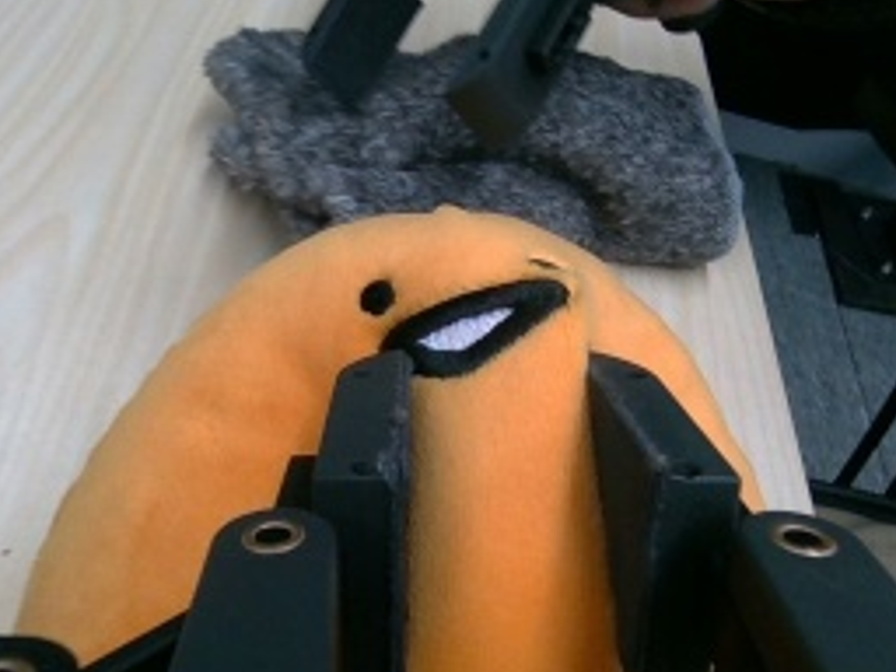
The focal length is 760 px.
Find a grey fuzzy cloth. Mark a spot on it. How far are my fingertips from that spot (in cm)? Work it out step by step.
Where the fingertips would meet: at (488, 414), depth ≈ 11.4 cm
Grey fuzzy cloth: at (617, 173), depth ≈ 23.8 cm
Forward = object depth − fingertip depth = 23.8 − 11.4 = 12.4 cm
Right of the fingertips ≈ 5.1 cm
Down from the fingertips ≈ -6.7 cm
Distance = √(forward² + right² + down²) = √(12.4² + 5.1² + (-6.7)²) = 15.0 cm
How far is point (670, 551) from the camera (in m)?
0.076
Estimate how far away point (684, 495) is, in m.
0.074
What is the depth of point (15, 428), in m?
0.198
